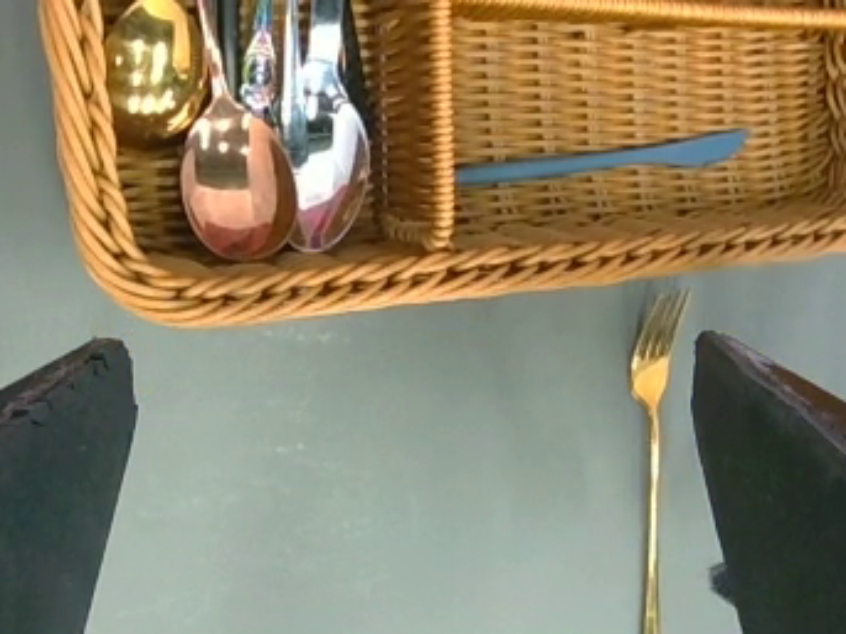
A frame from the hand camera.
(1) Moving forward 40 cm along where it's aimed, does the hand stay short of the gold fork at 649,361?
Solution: no
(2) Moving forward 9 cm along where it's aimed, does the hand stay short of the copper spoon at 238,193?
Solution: yes
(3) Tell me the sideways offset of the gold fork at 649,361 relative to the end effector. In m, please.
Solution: Roughly 0.116 m to the right for the gold fork at 649,361.
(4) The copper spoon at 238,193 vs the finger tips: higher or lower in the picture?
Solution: In the picture, the copper spoon at 238,193 appears higher than the finger tips.
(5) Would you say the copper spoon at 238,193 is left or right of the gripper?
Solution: Left, judging by the image.
